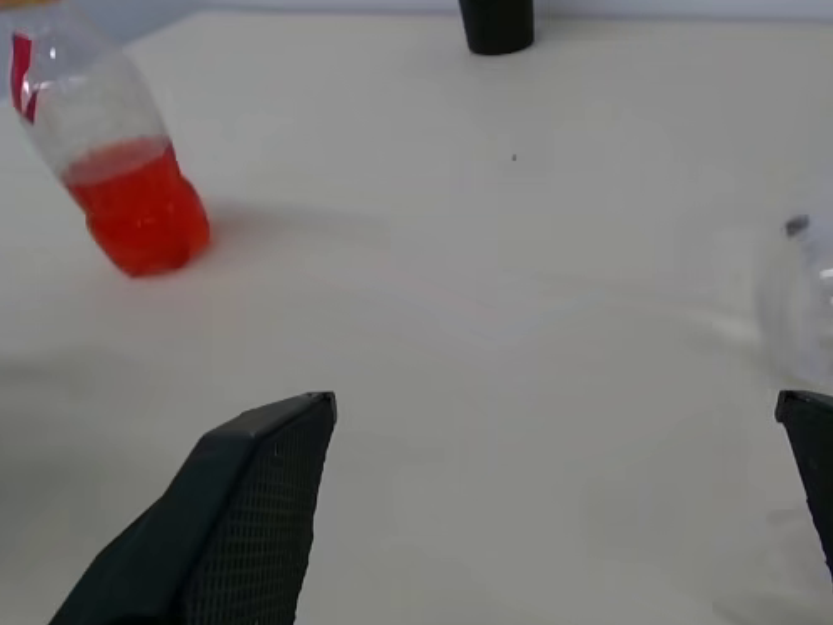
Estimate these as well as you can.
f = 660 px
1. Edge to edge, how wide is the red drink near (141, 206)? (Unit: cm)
Approx. 5.9 cm.
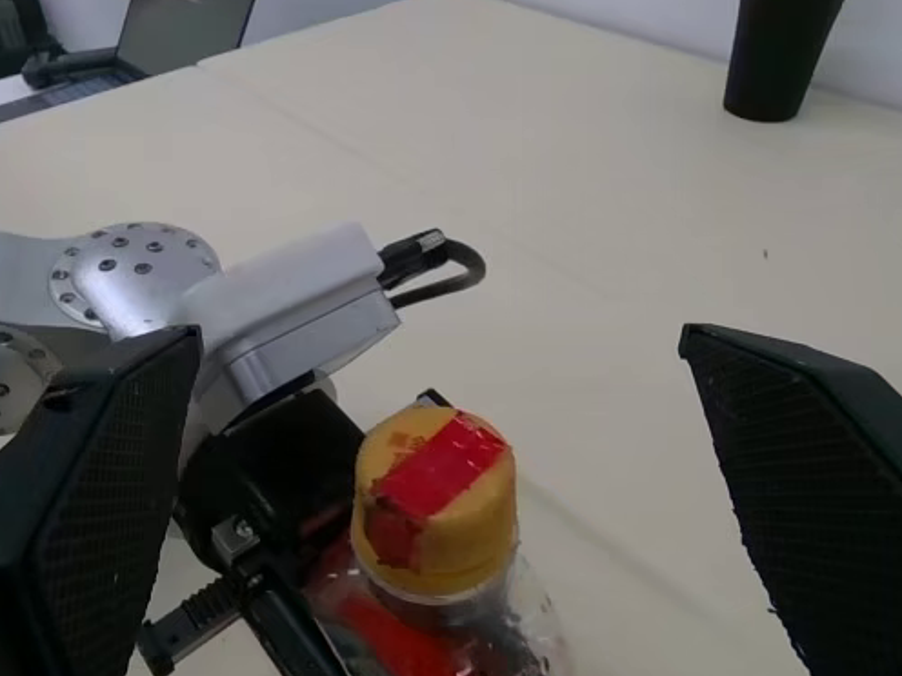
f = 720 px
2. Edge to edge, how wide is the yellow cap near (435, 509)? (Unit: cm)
Approx. 2.9 cm.
